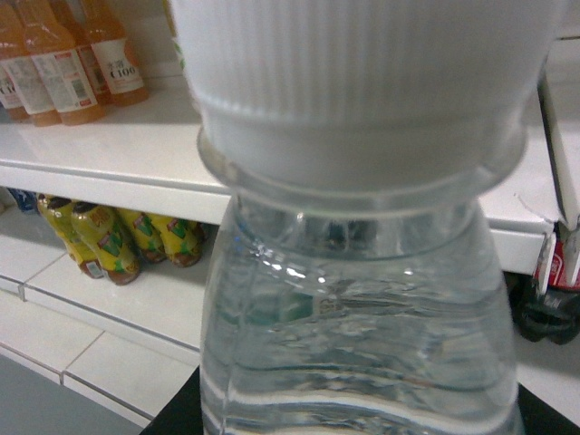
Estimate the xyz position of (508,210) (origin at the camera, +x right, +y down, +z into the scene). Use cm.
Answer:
(13.4, -1.0, 23.1)

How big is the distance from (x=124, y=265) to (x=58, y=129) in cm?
26.1

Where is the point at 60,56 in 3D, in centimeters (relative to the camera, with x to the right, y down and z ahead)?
(-35.0, -24.8, 52.4)

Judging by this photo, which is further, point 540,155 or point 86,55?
point 86,55

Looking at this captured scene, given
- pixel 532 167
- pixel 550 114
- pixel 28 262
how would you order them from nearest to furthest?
1. pixel 532 167
2. pixel 550 114
3. pixel 28 262

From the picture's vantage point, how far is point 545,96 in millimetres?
369

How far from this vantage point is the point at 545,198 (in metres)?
0.234

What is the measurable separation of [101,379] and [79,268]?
10.73 inches

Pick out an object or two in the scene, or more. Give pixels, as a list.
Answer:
- clear ribbed water bottle (362,308)
- white fluted cap (362,64)

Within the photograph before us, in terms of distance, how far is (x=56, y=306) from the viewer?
720mm

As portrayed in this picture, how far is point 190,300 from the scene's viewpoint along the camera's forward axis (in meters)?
0.640

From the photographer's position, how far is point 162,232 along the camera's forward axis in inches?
26.08

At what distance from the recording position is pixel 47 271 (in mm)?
795

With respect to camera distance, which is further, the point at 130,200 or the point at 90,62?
the point at 90,62

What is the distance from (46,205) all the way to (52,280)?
0.183m

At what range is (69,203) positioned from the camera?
0.651 m

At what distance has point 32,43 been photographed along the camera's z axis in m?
0.518

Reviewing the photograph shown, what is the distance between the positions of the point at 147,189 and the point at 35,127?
0.416 meters
